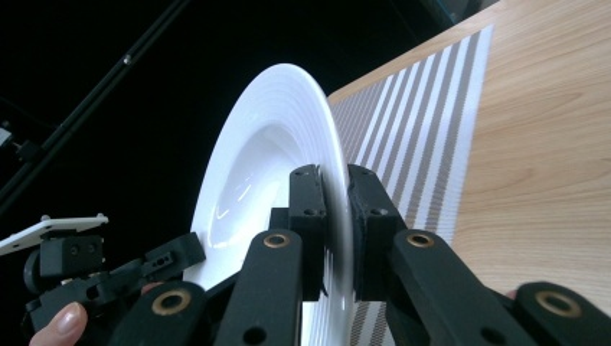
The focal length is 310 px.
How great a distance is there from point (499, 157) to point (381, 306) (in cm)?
14.7

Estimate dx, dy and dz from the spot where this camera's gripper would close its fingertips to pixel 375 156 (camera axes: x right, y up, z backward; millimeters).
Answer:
(74, 26, -255)

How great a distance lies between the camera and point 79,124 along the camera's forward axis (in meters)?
0.888

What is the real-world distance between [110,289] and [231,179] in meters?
0.109

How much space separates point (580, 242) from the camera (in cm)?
17.0

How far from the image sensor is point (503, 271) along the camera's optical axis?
19.1 centimetres

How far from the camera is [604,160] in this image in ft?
0.603

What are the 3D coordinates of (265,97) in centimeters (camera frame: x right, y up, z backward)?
(-2.3, 4.4, -18.4)

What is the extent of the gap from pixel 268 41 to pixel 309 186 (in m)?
1.291

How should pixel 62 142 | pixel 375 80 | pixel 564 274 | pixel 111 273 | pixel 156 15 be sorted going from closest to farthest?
pixel 564 274 → pixel 111 273 → pixel 375 80 → pixel 62 142 → pixel 156 15

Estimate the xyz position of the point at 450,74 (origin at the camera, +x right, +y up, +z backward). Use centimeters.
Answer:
(16.2, 11.0, -34.7)

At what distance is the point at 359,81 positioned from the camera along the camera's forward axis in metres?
0.534

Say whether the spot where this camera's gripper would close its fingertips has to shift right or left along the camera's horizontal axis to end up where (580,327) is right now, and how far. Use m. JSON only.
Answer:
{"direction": "right", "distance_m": 0.034}

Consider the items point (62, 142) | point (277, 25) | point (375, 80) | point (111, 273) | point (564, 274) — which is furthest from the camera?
point (277, 25)

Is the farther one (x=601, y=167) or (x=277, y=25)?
(x=277, y=25)

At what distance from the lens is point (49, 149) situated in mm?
846

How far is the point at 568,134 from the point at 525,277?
0.337 ft

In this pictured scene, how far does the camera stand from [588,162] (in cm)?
19.0

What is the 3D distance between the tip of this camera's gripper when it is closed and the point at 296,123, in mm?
57

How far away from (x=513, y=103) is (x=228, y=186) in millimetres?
241

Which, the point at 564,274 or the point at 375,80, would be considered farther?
the point at 375,80

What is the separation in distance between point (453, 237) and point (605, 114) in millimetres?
122

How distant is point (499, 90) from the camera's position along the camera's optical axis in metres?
0.278

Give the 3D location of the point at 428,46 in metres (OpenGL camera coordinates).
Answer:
(0.167, 0.169, -0.419)

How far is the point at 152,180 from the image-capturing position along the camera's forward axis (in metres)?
1.036

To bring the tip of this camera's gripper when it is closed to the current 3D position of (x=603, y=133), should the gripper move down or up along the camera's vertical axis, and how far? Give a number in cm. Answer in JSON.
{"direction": "up", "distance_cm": 3.1}

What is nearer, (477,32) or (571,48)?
(571,48)
